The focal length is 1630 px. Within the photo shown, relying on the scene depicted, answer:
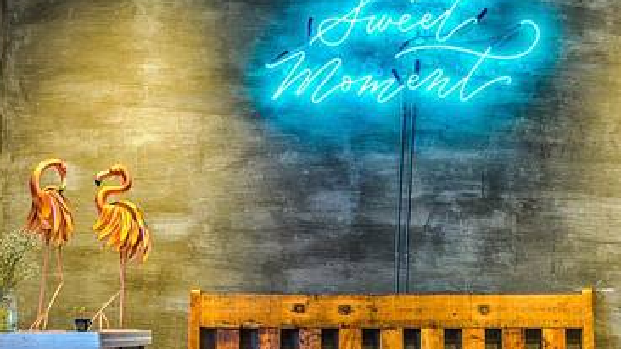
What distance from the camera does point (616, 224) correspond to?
8140 millimetres

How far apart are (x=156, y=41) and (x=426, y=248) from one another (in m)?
1.72

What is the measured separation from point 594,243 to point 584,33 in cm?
107

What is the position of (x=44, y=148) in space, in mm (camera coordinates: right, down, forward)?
(-1341, -134, 8300)

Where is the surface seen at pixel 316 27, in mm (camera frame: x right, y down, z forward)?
(30, -744, 8243)

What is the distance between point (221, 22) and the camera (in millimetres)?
8288

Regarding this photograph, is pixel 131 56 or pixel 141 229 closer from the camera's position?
pixel 141 229

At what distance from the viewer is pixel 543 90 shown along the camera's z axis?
819 cm

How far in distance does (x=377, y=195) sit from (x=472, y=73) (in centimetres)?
78

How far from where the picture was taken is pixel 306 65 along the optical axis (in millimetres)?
8245

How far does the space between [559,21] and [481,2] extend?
41 centimetres

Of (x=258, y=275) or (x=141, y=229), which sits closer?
(x=141, y=229)

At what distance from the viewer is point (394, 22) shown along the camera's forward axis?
822 centimetres

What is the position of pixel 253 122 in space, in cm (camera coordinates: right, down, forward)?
(-29, -26, 826)

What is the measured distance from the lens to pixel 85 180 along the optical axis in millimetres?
8304

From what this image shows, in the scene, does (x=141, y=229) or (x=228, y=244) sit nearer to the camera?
(x=141, y=229)

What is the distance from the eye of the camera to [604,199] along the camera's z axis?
26.8ft

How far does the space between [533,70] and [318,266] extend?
4.84 feet

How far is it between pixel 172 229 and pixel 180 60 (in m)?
0.86

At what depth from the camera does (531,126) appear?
819cm

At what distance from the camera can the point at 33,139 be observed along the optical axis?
8.31 meters
